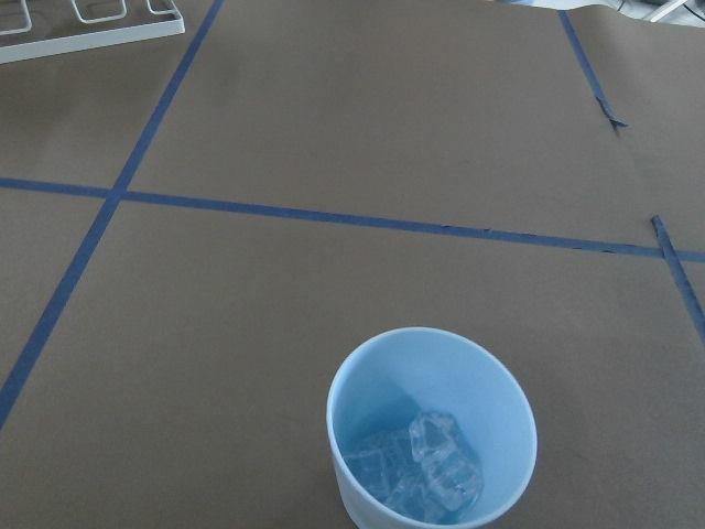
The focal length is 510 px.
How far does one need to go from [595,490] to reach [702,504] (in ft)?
0.189

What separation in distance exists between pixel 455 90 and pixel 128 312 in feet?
1.168

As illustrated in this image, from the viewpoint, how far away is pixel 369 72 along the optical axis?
1.642 feet

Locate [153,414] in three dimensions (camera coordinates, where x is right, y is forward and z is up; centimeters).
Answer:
(-10.8, 27.7, -8.0)

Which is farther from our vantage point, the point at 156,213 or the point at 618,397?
the point at 156,213

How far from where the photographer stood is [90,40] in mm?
481

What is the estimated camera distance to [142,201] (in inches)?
14.61

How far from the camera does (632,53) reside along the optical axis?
1.854ft

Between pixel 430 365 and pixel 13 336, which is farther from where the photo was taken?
pixel 13 336

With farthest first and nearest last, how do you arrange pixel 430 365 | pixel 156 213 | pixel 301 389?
pixel 156 213 → pixel 301 389 → pixel 430 365

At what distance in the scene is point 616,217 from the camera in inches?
15.78

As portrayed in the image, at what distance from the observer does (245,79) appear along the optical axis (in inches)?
18.68

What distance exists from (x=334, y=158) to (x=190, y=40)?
0.725 feet

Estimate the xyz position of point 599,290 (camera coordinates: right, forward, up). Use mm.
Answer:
(172, 355, -17)

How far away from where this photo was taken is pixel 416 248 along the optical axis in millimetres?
365

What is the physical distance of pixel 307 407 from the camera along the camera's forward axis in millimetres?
286

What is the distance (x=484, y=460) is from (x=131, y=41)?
49.1 cm

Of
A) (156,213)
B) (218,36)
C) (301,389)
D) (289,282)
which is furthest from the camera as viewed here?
(218,36)

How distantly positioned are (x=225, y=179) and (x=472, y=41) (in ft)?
1.079

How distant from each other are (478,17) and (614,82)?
0.169 m

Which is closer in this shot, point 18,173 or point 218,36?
point 18,173

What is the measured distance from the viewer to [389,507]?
0.248m

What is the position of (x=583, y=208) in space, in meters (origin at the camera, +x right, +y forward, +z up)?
(0.182, 0.404, 0.046)
